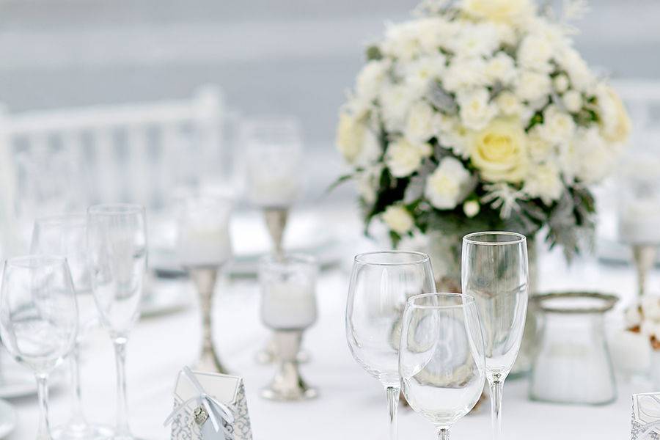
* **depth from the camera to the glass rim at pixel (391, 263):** 1.4 m
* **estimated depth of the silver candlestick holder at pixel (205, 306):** 1.8 m
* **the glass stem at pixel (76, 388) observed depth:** 1.6 m
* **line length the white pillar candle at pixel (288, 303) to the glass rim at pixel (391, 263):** 0.3 m
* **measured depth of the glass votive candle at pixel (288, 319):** 1.7 m
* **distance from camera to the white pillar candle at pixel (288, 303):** 1.7 m
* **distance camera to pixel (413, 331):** 1.3 m
